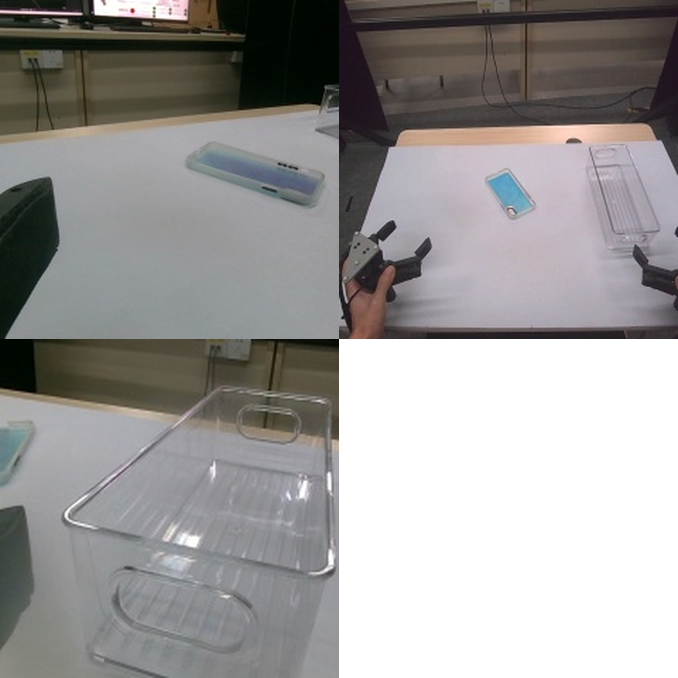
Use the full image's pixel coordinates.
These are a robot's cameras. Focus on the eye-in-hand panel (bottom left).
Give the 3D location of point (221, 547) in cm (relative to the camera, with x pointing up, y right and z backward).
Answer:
(-2.6, 3.5, -25.9)

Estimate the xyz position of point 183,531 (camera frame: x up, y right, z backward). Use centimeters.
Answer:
(-1.6, 1.0, -27.4)

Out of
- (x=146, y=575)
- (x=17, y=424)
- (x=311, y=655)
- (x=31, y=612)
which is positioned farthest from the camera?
(x=17, y=424)

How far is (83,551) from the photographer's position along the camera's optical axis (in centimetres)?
15.4

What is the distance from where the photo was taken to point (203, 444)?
32.2cm

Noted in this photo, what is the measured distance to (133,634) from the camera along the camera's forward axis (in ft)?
0.56

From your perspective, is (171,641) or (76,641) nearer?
(171,641)

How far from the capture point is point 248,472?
35.9 cm

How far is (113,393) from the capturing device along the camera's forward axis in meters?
1.68

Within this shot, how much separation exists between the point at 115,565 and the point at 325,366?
1472 millimetres

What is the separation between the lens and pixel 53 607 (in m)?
0.21

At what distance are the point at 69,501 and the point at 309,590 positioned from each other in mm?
223

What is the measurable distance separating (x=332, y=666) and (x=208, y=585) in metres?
0.09

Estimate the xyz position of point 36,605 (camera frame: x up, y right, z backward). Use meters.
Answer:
(-0.051, -0.070, -0.212)

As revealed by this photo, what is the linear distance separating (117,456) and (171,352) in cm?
126.3

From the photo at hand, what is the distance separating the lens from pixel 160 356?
1539 mm

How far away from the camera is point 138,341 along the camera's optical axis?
1538 millimetres

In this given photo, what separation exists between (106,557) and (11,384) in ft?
4.80

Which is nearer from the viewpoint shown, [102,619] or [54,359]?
[102,619]

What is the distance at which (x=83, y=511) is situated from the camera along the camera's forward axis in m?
0.16

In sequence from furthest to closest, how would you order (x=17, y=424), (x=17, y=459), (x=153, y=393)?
(x=153, y=393) > (x=17, y=424) > (x=17, y=459)

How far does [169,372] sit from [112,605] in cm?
151.4

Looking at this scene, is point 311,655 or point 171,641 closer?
point 171,641
